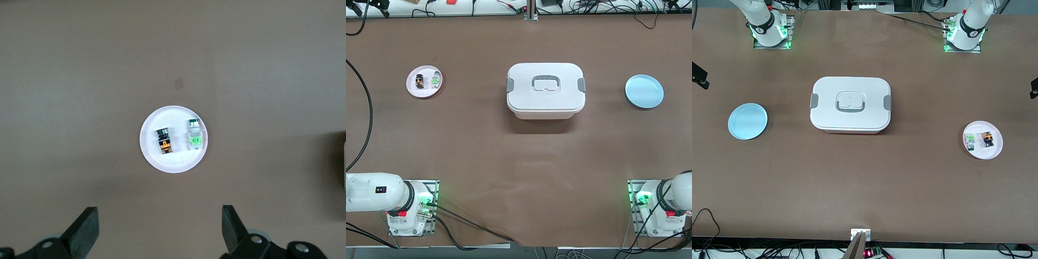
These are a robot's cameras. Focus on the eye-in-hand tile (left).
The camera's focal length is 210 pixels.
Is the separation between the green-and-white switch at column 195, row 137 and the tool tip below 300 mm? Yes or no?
no
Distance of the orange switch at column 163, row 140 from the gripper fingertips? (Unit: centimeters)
39.3 cm
